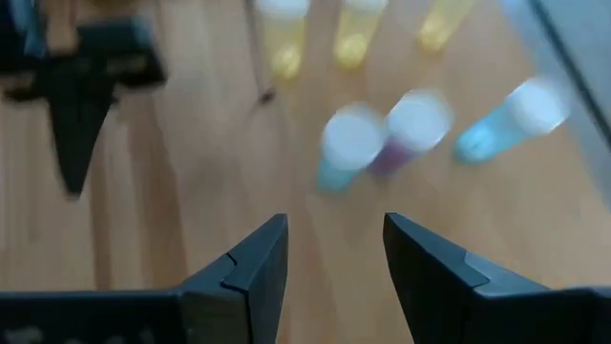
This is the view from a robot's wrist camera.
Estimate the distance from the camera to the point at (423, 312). Roughly 3.0 inches
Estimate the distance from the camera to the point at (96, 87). Roughly 8.1 inches
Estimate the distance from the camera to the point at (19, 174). Roughly 12.5 inches
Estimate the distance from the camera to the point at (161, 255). Roughly 12.1 inches
